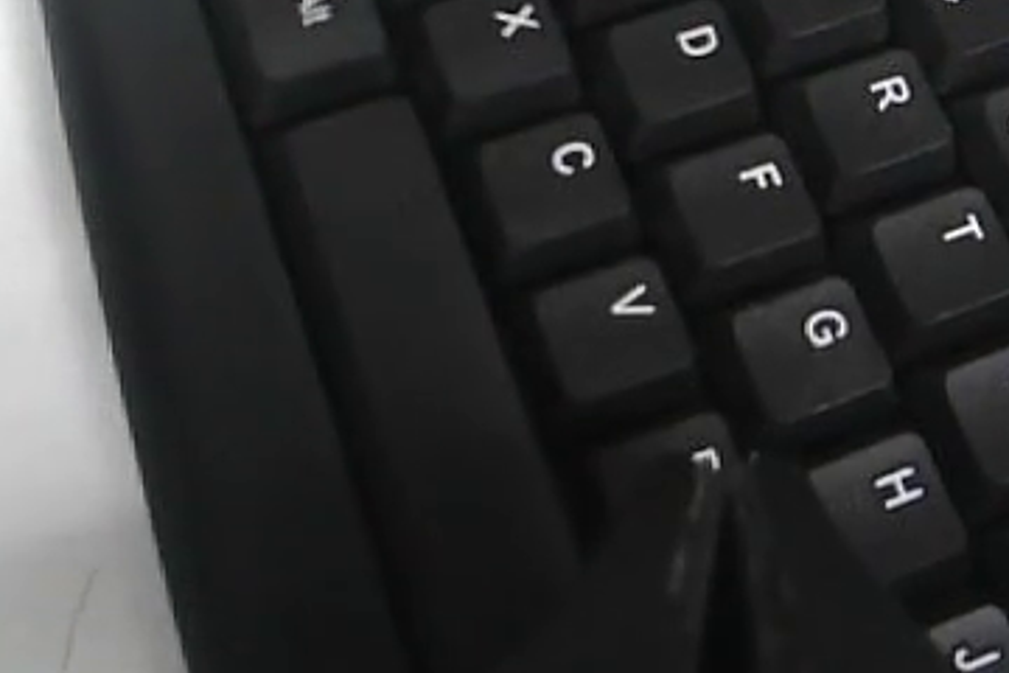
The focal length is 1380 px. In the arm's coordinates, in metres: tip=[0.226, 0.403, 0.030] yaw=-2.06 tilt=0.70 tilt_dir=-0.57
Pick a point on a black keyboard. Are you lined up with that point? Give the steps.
Black keyboard: pixel (615, 49)
Spot straight below the gripper: (701, 645)
Error right in the image ≈ -0.011 m
Error up in the image ≈ 0.067 m
Image right, in the arm's axes = (cos(yaw), sin(yaw)) = (cos(-2.06), sin(-2.06)) = (-0.470, -0.883)
Image up, in the arm's axes = (-sin(yaw), cos(yaw)) = (0.883, -0.470)
Move = error right × image right + error up × image up = -0.011 × (-0.470, -0.883) + 0.067 × (0.883, -0.470) = (0.064, -0.022) m
New position = tip + move = (0.226, 0.403) + (0.064, -0.022) = (0.290, 0.381) m
Distance to move = √(0.064² + (-0.022)²) = 0.068 m
Lined up (within 0.02 m)? 0.068 ≥ 0.02, so no
